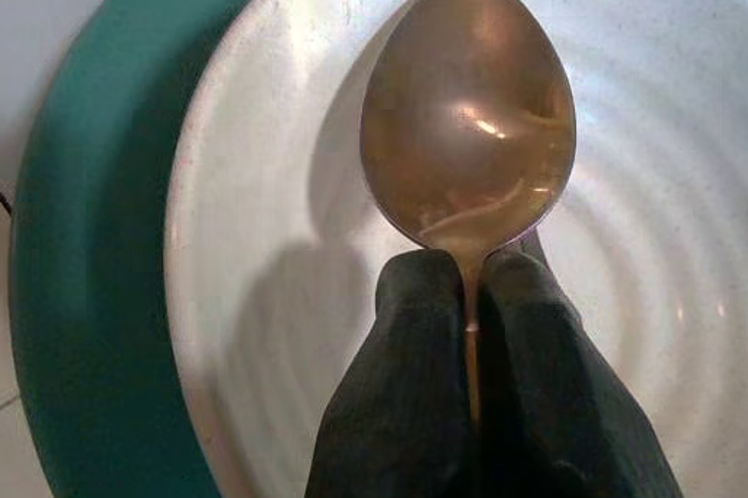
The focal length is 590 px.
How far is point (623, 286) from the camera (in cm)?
15.2
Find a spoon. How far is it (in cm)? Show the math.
Pixel: (467, 130)
Edge pixels: (363, 164), (535, 224)
Size in the image = sqrt((535 - 363)^2 + (224 - 164)^2) = 182 px
Actual size ≈ 3.5 cm
Depth = focal length * actual size / size in the image = 590 * 3.5 / 182 = 11.3 cm
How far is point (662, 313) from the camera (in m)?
0.151
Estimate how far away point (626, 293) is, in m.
0.152
